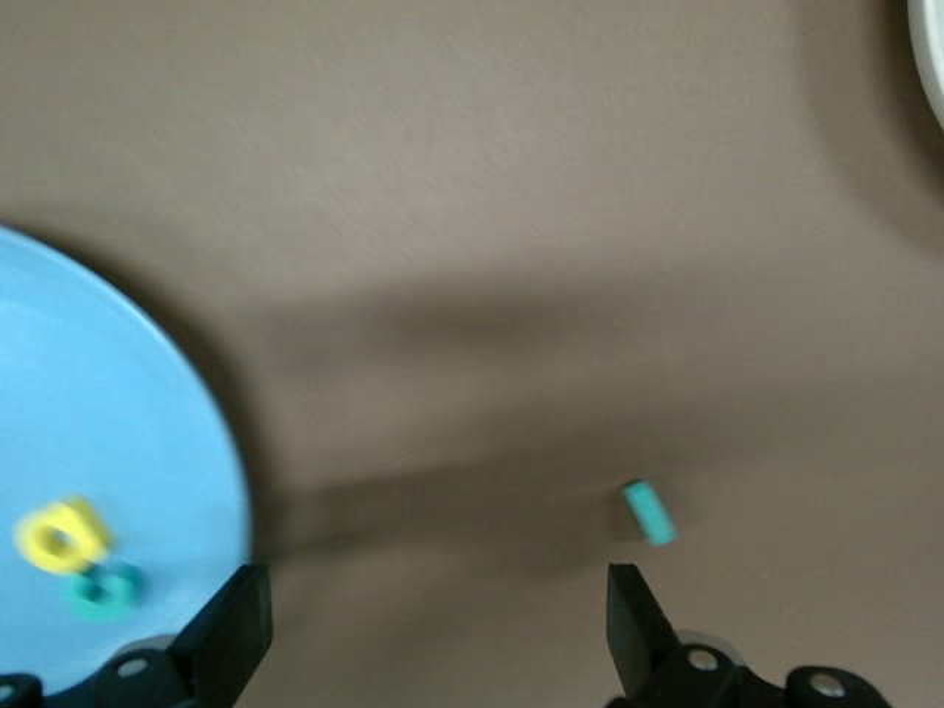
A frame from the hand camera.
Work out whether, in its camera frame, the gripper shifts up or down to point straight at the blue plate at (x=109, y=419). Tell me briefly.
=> Up, as the camera sees it.
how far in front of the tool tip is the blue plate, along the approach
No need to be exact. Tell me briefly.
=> 46 mm more.
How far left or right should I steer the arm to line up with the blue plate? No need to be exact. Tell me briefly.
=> Maybe 123 mm left.
